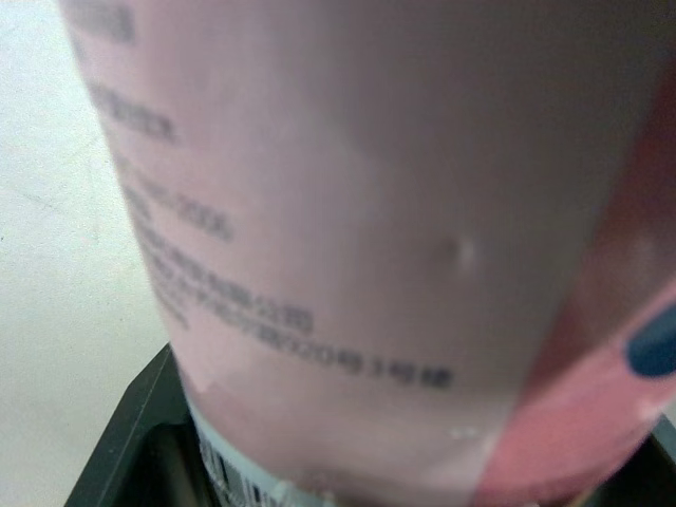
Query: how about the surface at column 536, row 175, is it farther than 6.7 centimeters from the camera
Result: no
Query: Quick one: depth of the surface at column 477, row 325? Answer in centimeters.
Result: 4.8 centimeters
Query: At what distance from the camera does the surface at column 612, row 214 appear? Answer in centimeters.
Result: 4.7 centimeters
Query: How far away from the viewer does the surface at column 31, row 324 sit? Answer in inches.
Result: 4.2 inches
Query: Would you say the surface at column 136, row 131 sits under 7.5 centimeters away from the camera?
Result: yes
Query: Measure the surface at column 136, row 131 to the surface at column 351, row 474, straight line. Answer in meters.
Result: 0.051 meters
